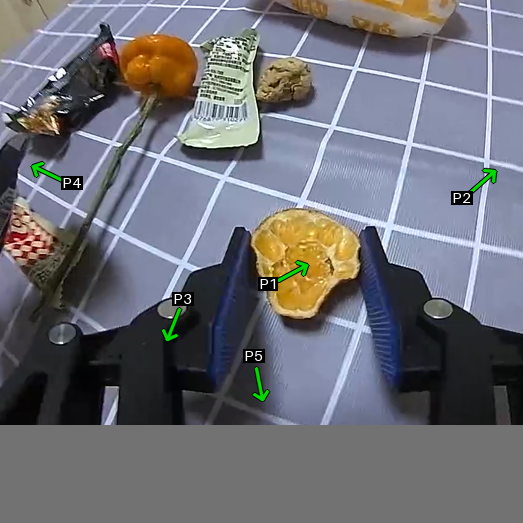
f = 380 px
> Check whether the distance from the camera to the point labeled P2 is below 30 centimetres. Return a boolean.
true
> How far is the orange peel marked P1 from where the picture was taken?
approximately 11.8 centimetres
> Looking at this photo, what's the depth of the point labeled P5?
approximately 11.1 centimetres
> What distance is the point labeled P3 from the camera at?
approximately 7.8 centimetres
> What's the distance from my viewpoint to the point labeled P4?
approximately 18.2 centimetres
